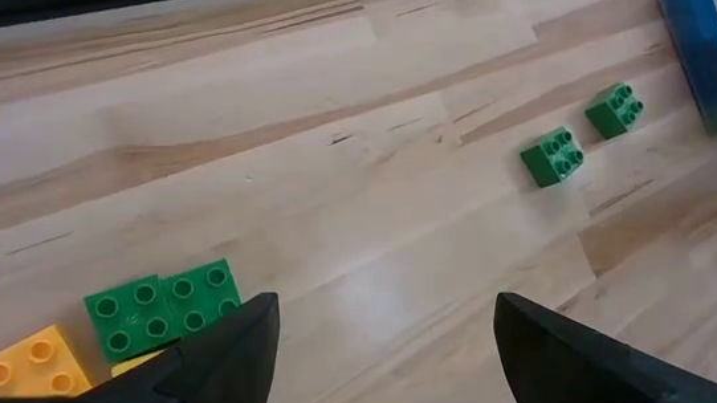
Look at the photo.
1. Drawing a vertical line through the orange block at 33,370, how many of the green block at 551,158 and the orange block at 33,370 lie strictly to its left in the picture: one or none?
none
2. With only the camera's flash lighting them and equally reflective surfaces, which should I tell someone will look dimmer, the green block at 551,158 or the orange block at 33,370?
the green block
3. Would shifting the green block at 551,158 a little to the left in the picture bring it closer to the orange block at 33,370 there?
yes
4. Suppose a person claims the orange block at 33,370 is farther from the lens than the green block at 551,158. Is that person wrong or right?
wrong
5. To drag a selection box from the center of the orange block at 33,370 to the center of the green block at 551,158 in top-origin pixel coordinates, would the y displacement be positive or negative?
negative
